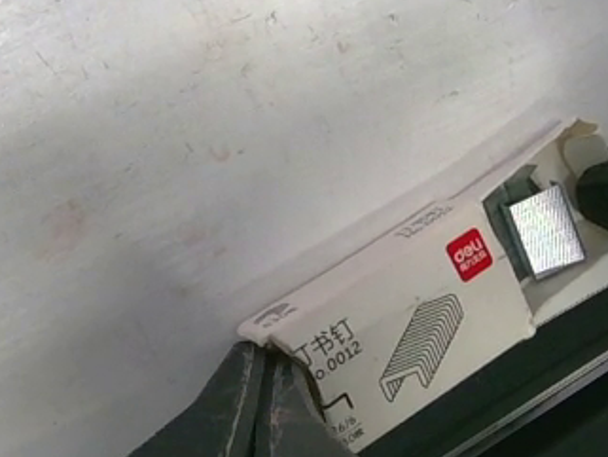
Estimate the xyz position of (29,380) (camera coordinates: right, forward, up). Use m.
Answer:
(-0.050, 0.134, -0.028)

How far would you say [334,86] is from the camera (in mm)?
150

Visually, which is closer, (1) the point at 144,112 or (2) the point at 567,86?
(1) the point at 144,112

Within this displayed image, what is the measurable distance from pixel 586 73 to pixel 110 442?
5.21 inches

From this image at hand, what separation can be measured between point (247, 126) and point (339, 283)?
3.5 centimetres

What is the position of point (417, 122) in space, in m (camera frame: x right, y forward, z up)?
(0.024, 0.159, 0.022)

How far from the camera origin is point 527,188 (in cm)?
16.3

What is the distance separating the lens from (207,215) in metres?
0.143

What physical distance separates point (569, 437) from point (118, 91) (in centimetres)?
14.0

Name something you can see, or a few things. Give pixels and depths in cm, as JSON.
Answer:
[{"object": "white staple box", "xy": [398, 315], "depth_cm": 14.0}]

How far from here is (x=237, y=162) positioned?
0.144m

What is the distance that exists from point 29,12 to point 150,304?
0.055 m

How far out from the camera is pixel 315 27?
0.483ft

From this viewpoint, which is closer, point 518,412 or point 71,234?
point 71,234

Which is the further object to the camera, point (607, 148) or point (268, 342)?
point (607, 148)

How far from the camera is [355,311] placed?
0.137 metres

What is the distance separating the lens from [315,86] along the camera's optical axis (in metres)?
0.149

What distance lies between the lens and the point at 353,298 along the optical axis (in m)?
0.137
